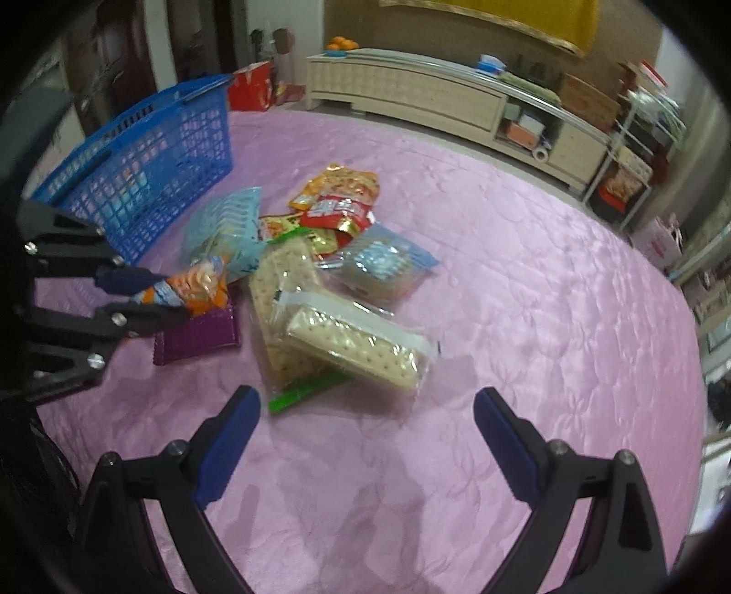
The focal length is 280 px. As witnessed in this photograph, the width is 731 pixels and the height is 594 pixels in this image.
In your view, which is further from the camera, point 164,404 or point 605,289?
point 605,289

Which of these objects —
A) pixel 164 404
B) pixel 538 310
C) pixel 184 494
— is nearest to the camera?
pixel 184 494

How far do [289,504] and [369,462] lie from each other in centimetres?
5.0

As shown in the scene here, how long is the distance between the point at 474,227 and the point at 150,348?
10.87 inches

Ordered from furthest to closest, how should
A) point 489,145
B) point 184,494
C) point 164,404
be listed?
point 489,145 > point 164,404 > point 184,494

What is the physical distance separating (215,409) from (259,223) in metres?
0.143

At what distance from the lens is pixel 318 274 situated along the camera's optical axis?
0.598ft

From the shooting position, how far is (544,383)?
0.513 feet

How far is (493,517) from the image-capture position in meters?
0.118

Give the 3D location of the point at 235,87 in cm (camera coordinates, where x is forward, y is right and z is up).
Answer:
(94.7, -64.5, 110.3)

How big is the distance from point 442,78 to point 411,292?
122.0 centimetres

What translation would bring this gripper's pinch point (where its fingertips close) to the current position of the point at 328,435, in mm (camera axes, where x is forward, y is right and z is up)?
(10, -21, -30)

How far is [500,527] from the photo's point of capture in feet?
0.375

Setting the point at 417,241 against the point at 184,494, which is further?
the point at 417,241

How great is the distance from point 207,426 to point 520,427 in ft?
0.334

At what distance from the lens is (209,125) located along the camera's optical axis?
0.188 m

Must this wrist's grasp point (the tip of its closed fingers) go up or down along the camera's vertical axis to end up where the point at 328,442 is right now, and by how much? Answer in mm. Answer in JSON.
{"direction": "down", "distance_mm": 34}

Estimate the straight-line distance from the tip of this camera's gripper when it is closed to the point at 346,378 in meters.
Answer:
0.028

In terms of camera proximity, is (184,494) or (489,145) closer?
(184,494)

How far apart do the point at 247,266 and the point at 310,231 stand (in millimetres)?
55

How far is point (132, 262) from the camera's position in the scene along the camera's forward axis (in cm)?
18.5

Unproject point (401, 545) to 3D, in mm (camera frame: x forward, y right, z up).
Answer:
(109, 19, -125)

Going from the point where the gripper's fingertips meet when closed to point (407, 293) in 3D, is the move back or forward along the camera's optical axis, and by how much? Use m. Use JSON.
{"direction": "forward", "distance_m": 0.058}

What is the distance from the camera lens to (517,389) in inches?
6.10

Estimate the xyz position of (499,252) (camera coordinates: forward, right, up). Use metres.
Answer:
(0.214, 0.112, 0.049)

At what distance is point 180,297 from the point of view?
12.7 centimetres

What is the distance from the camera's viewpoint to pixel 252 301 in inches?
6.98
